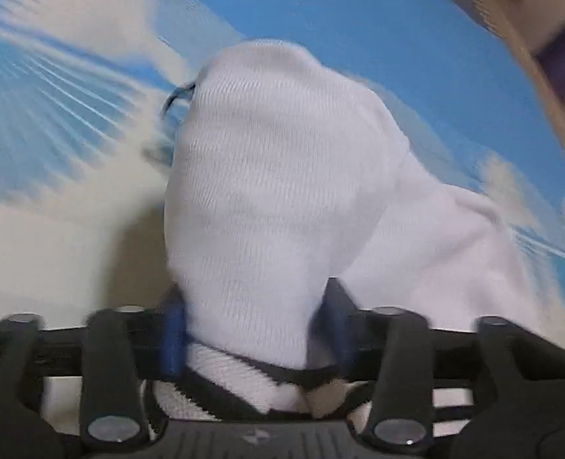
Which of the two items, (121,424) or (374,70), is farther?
(374,70)

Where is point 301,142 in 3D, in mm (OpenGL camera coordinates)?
(6, 26, -144)

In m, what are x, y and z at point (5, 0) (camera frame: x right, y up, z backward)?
(-0.222, 0.176, -0.311)

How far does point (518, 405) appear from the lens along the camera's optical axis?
6.6 cm

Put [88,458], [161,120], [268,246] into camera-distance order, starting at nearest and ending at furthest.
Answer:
[88,458]
[268,246]
[161,120]

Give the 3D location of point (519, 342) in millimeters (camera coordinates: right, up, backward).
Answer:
(48, -24, -89)

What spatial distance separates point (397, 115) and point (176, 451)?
569 millimetres

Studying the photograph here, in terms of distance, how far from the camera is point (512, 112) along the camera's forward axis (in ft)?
2.92

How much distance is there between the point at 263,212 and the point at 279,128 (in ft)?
0.09

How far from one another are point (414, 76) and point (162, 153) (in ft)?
1.54

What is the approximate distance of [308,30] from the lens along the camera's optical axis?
0.56 metres

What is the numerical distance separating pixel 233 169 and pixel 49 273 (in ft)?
0.53

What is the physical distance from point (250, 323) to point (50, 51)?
29.6 centimetres

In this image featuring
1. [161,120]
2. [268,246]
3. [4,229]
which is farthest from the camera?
[161,120]

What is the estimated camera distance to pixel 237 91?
14.6 cm

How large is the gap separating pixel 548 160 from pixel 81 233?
914 millimetres

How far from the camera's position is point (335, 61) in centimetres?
55.5

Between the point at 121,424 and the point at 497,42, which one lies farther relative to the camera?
the point at 497,42

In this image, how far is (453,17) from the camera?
98.1 cm

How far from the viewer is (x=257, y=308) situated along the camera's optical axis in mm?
130

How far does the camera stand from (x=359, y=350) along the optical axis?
10.4 centimetres

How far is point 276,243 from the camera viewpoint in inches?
5.33

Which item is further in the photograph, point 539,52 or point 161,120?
point 539,52
